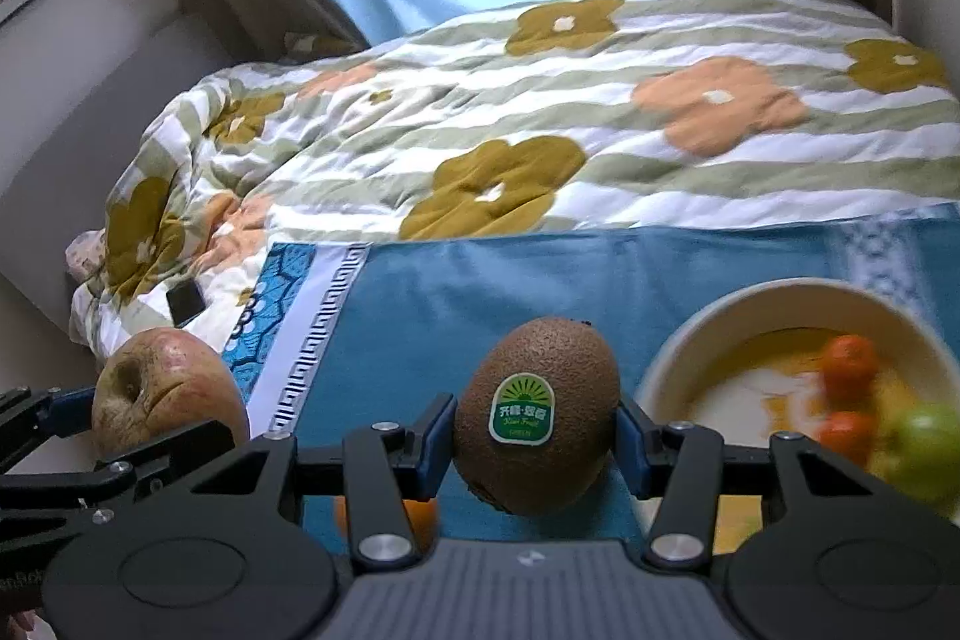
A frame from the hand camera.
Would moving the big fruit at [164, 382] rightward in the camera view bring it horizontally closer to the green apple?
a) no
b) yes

b

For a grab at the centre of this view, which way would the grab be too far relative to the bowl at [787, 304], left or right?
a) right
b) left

b

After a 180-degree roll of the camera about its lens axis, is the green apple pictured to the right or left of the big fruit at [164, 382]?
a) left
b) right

a

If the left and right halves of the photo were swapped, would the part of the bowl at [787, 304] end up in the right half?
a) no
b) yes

a

